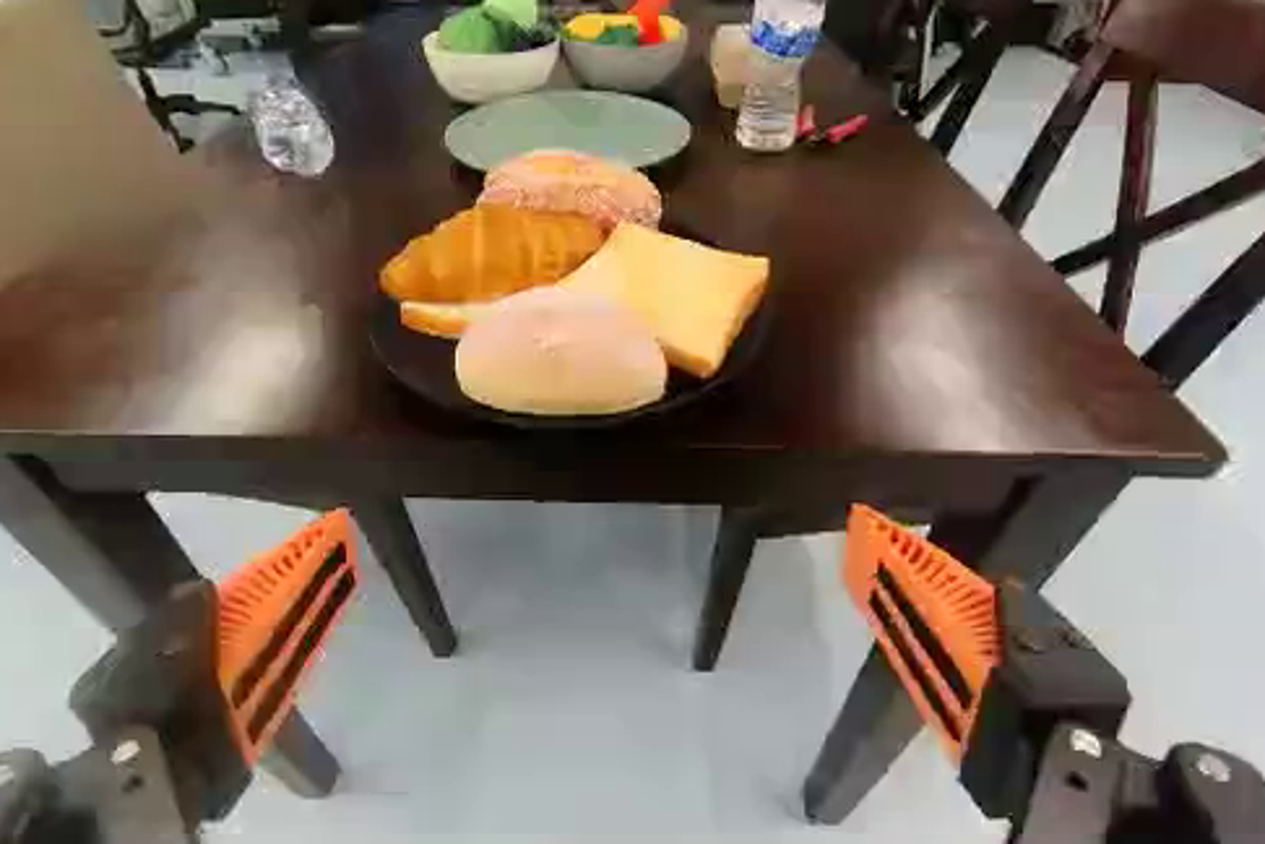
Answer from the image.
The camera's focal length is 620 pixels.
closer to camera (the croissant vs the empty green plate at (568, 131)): The croissant
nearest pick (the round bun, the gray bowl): The round bun
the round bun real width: 68 millimetres
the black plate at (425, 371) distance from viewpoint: 354 millimetres
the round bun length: 108 millimetres
